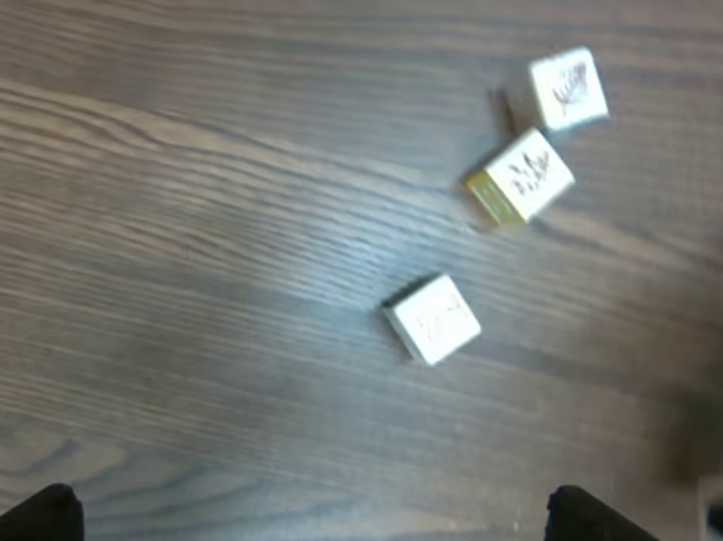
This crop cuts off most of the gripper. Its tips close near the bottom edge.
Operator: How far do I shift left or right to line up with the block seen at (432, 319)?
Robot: right by 57 mm
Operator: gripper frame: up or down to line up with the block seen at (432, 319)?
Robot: down
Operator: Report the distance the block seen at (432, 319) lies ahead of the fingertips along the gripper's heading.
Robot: around 161 mm
